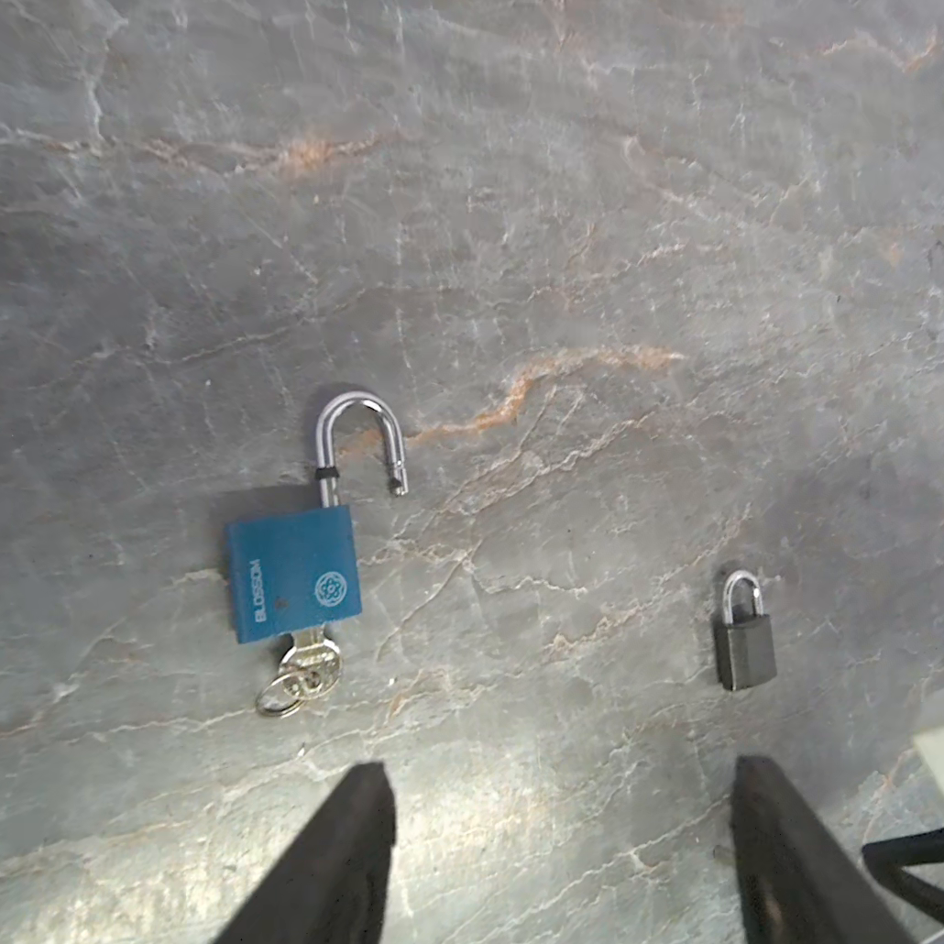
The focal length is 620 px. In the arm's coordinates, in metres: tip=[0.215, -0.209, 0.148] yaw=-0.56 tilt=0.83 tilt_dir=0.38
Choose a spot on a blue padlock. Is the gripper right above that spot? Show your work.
Blue padlock: pixel (294, 587)
Spot straight below the gripper: (323, 675)
Offset right in the picture ≈ -0.013 m
Offset up in the picture ≈ 0.027 m
Picture right, in the arm's axes = (cos(yaw), sin(yaw)) = (cos(-0.56), sin(-0.56)) = (0.847, -0.531)
Picture up, in the arm's axes = (-sin(yaw), cos(yaw)) = (0.531, 0.847)
Move = offset right · picture right + offset up · picture up = -0.013 · (0.847, -0.531) + 0.027 · (0.531, 0.847) = (0.003, 0.030) m
New position = tip + move = (0.215, -0.209) + (0.003, 0.030) = (0.218, -0.179) m
Length of the move = √(0.003² + 0.030²) = 0.030 m
Lined up (within 0.02 m)? 0.030 ≥ 0.02, so no
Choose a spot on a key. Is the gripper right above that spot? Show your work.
Key: pixel (311, 668)
Spot straight below the gripper: (323, 675)
Offset right in the picture ≈ -0.004 m
Offset up in the picture ≈ 0.002 m
Picture right, in the arm's axes = (cos(yaw), sin(yaw)) = (cos(-0.56), sin(-0.56)) = (0.847, -0.531)
Picture up, in the arm's axes = (-sin(yaw), cos(yaw)) = (0.531, 0.847)
Move = offset right · picture right + offset up · picture up = -0.004 · (0.847, -0.531) + 0.002 · (0.531, 0.847) = (-0.002, 0.004) m
New position = tip + move = (0.215, -0.209) + (-0.002, 0.004) = (0.213, -0.205) m
Length of the move = √((-0.002)² + 0.004²) = 0.004 m
Lined up (within 0.02 m)? 0.004 < 0.02, so yes
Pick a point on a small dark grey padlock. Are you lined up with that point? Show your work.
Small dark grey padlock: pixel (743, 638)
Spot straight below the gripper: (323, 675)
Offset right in the picture ≈ 0.192 m
Offset up in the picture ≈ 0.000 m
Picture right, in the arm's axes = (cos(yaw), sin(yaw)) = (cos(-0.56), sin(-0.56)) = (0.847, -0.531)
Picture up, in the arm's axes = (-sin(yaw), cos(yaw)) = (0.531, 0.847)
Move = offset right · picture right + offset up · picture up = 0.192 · (0.847, -0.531) + 0.000 · (0.531, 0.847) = (0.163, -0.102) m
New position = tip + move = (0.215, -0.209) + (0.163, -0.102) = (0.378, -0.311) m
Length of the move = √(0.163² + (-0.102)²) = 0.192 m
Lined up (within 0.02 m)? 0.192 ≥ 0.02, so no
